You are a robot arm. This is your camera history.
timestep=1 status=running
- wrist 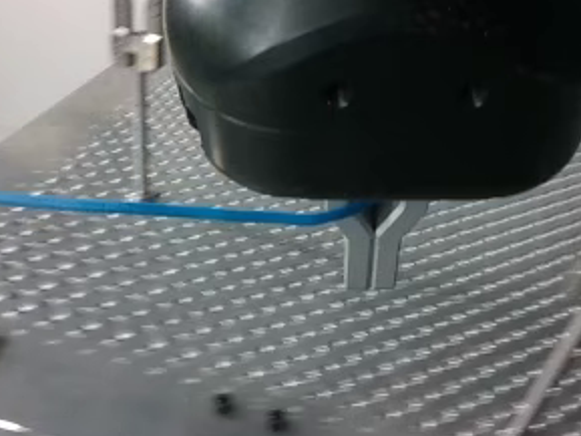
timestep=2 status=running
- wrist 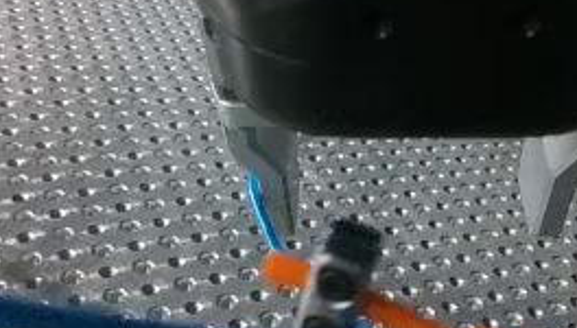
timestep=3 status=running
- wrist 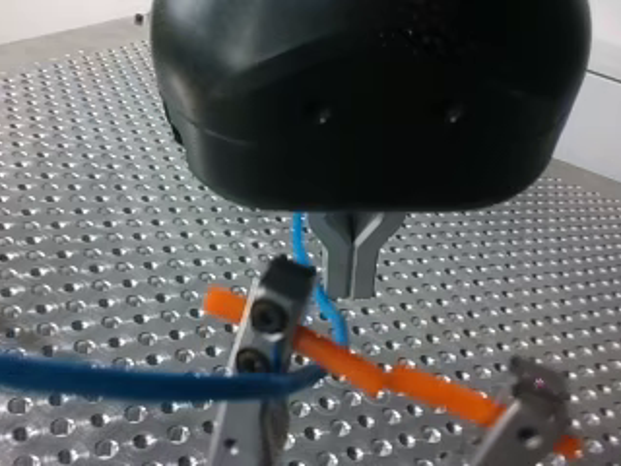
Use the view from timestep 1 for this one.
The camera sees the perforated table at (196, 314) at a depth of 377 mm.
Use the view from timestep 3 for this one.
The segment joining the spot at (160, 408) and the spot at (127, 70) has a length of 412 mm.
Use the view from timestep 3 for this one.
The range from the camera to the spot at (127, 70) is 571 mm.
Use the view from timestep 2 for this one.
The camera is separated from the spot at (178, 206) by 336 mm.
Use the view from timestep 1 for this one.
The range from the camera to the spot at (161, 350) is 350 mm.
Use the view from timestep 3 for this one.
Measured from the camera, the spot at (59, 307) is 284 mm away.
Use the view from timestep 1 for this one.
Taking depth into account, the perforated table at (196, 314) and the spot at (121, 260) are 68 mm apart.
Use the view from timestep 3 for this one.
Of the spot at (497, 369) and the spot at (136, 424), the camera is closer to the spot at (136, 424).
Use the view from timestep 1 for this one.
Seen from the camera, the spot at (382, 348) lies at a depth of 373 mm.
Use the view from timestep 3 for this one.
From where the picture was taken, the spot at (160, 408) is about 250 mm away.
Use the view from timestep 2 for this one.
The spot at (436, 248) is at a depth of 342 mm.
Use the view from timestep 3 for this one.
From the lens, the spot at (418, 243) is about 429 mm away.
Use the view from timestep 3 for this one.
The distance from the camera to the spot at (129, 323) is 287 mm.
